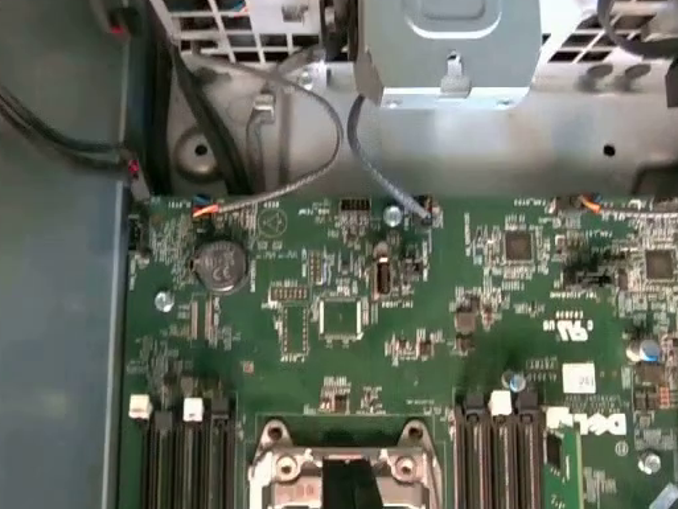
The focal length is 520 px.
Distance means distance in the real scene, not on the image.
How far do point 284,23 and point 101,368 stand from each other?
15.0 cm

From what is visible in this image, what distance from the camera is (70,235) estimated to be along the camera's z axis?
173mm

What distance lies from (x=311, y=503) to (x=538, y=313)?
117mm

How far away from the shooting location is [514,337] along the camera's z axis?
21.4 cm

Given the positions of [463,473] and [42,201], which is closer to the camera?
[42,201]

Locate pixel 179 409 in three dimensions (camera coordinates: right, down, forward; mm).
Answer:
(-62, 60, 200)

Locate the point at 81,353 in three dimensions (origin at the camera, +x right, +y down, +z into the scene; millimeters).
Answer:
(-91, 35, 180)

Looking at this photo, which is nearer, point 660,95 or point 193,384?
point 193,384

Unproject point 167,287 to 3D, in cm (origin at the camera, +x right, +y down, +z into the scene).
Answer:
(-7.1, 1.4, 21.4)

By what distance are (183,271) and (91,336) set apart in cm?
4.4

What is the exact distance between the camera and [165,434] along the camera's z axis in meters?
0.201

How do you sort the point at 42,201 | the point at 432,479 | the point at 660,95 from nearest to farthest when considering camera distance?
the point at 42,201 → the point at 432,479 → the point at 660,95

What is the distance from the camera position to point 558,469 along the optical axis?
0.189 metres

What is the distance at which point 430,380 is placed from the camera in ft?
0.693

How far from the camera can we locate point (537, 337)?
0.703ft

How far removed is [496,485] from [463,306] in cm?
7.1

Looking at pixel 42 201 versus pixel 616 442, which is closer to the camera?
pixel 42 201

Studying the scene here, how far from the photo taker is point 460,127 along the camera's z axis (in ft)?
0.786

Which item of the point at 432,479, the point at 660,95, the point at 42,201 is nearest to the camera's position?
the point at 42,201

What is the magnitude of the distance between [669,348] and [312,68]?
191 millimetres

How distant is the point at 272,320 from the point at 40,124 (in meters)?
0.111

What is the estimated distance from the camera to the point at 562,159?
0.782 feet

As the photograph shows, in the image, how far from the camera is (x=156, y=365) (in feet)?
0.687
